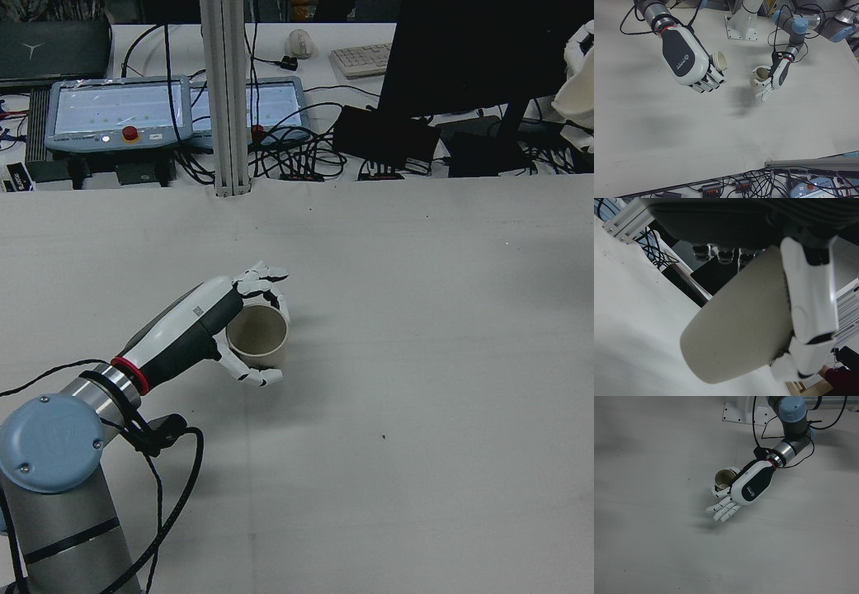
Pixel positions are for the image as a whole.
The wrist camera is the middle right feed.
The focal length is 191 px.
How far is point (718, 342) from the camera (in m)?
0.12
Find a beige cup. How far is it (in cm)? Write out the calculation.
Position in the image: (735, 330)
Edges: (717, 291), (776, 355)
Size in pixels = √((776 − 717)² + (355 − 291)²) = 87 px
Real size ≈ 5.3 cm
Depth = focal length × real size ÷ size in pixels = 191 × 5.3 ÷ 87 = 11.6 cm
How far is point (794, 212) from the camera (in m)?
0.06
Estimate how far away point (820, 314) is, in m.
0.07
